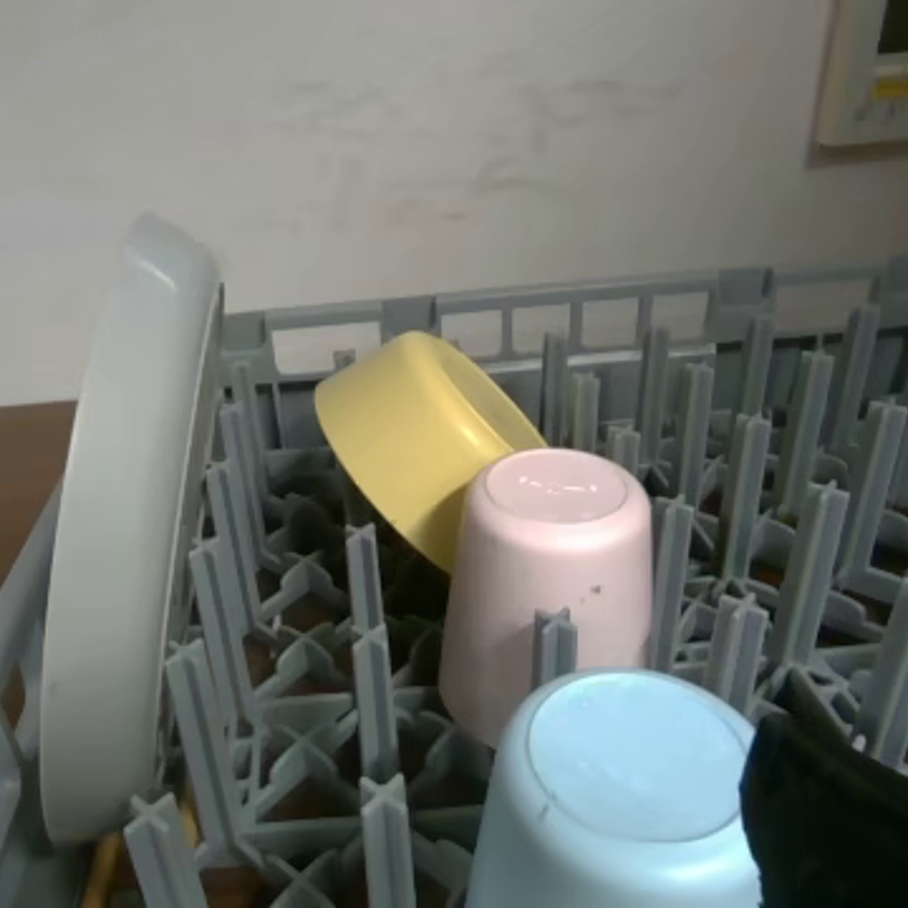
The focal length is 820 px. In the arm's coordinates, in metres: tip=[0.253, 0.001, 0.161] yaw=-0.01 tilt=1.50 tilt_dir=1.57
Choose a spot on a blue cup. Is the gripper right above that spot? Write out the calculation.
Blue cup: at (621, 795)
Spot straight below the gripper: below the picture
Gap right in the picture: about 0.048 m
Gap up in the picture: about 0.042 m
Picture right, in the arm's axes = (cos(yaw), sin(yaw)) = (cos(-0.01), sin(-0.01)) = (1.000, -0.010)
Picture up, in the arm's axes = (-sin(yaw), cos(yaw)) = (0.010, 1.000)
Move = gap right * picture right + gap up * picture up = 0.048 * (1.000, -0.010) + 0.042 * (0.010, 1.000) = (0.048, 0.042) m
Target = tip + move = (0.253, 0.001) + (0.048, 0.042) = (0.301, 0.043) m
Length of the move = sqrt(0.048^2 + 0.042^2) = 0.064 m
Lined up (within 0.02 m)? 0.064 >= 0.02, so no
